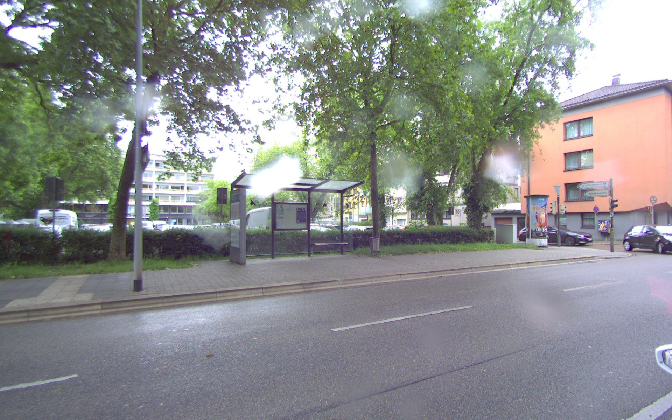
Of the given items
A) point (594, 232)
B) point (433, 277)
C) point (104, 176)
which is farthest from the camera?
point (104, 176)

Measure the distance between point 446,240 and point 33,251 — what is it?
1847 centimetres

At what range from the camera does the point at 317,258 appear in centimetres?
1199

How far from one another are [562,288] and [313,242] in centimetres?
822

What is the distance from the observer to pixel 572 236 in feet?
82.9

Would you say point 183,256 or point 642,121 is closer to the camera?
point 183,256

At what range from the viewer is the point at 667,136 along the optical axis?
27.6m

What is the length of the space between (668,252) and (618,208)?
48.3 ft

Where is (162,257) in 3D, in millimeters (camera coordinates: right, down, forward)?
(-5419, 1332, 10586)

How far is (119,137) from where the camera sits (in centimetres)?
2136

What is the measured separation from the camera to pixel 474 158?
21653 mm

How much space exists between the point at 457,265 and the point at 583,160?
92.6ft

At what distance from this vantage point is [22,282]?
23.8 feet

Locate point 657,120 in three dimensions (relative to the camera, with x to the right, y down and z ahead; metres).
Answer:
(24.91, -6.87, 26.92)

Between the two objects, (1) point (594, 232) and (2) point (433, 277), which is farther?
(1) point (594, 232)

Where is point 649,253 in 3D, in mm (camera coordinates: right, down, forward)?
(14665, 1859, 16281)

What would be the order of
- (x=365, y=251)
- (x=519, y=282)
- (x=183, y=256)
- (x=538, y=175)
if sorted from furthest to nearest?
(x=538, y=175) → (x=365, y=251) → (x=183, y=256) → (x=519, y=282)

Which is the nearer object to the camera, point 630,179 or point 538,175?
point 630,179

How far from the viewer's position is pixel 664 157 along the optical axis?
27.1m

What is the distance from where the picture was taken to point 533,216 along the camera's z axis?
72.2 feet

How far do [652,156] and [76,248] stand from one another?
3719 cm

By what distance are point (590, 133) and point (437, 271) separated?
29257 millimetres

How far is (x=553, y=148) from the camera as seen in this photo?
33.2 metres
